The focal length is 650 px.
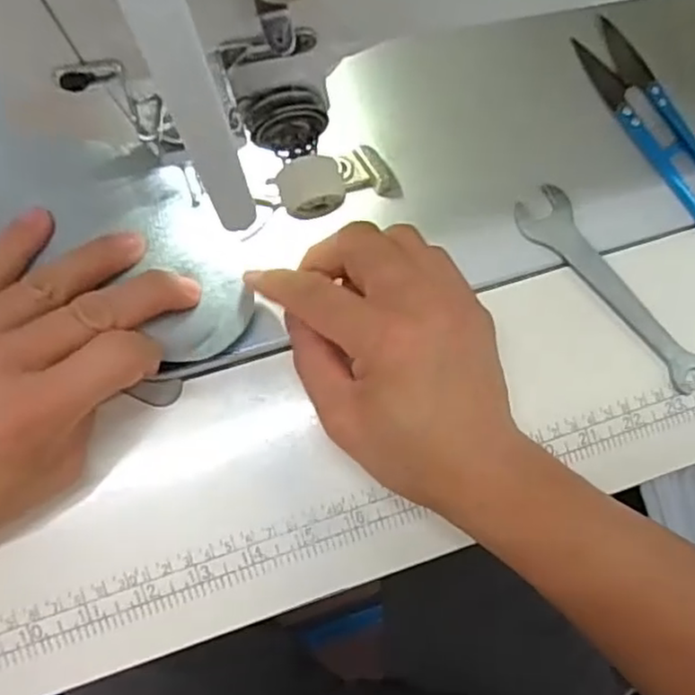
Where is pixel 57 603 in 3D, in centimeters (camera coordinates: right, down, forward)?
(-13.2, 12.0, 30.4)

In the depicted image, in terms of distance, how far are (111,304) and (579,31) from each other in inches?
10.62

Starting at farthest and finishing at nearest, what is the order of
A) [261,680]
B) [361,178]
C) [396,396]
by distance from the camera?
[261,680]
[361,178]
[396,396]

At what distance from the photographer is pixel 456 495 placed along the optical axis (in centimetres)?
27.0

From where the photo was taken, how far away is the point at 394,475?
0.28m

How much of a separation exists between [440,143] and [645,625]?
0.26 m

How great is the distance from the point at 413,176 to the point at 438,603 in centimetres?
32.1

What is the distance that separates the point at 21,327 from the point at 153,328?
0.171ft

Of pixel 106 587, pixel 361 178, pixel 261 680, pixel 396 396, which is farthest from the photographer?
pixel 261 680

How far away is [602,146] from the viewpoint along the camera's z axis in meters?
0.34

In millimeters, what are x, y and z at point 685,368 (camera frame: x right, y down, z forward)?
(180, 11, 326)

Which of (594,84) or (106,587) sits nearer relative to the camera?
(106,587)

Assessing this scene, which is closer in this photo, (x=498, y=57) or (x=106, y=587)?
(x=106, y=587)

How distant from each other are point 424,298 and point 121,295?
12.5cm

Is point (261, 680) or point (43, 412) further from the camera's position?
point (261, 680)

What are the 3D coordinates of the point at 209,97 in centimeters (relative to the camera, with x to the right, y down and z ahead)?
(-2.4, -4.4, 13.6)

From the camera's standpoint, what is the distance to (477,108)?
1.167 feet

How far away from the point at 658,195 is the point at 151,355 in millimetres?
262

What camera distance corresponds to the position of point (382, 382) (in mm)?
260

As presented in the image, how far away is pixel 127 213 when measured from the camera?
1.066ft

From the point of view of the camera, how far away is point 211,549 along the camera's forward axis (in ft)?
1.02

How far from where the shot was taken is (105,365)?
0.27 meters

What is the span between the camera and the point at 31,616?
303 millimetres
